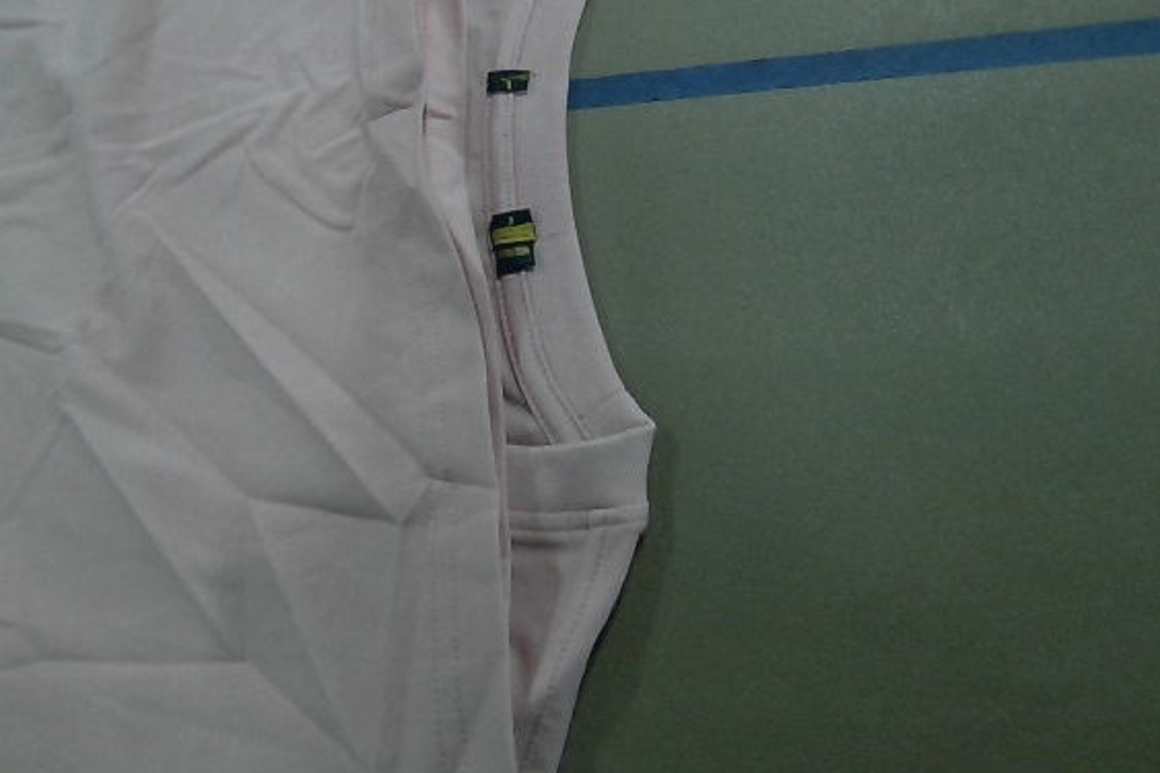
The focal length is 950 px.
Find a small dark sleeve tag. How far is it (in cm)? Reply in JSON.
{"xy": [514, 231], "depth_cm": 26.3}
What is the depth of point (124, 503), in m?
0.264
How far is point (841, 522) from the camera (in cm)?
21.9
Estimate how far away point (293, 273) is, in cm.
27.6
